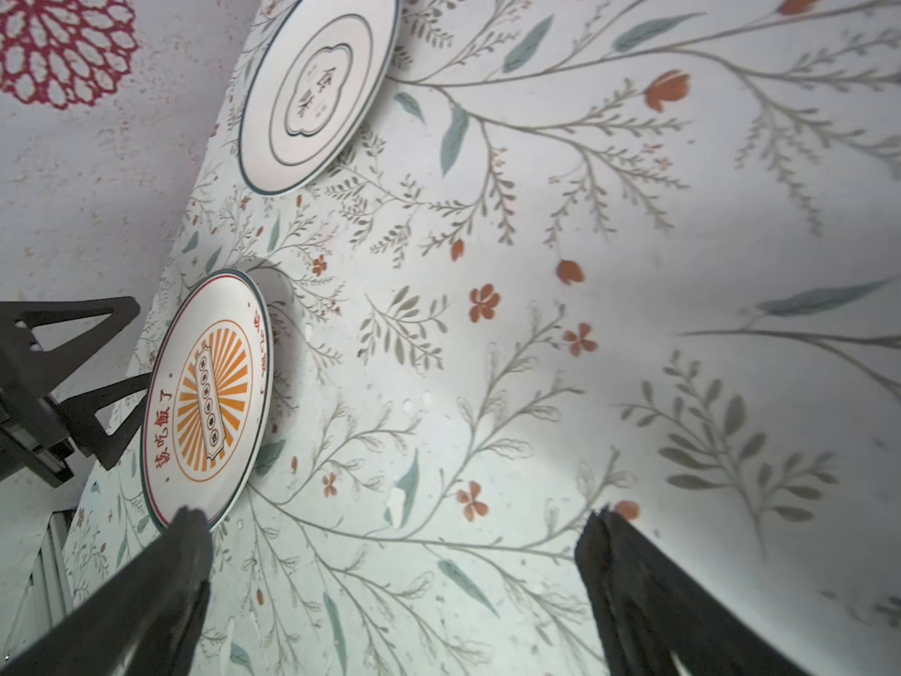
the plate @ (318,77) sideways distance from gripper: 6.9 cm left.
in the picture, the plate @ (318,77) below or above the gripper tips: Above.
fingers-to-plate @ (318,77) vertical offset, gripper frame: 9.8 cm up.
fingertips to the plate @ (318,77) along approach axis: 29.7 cm.
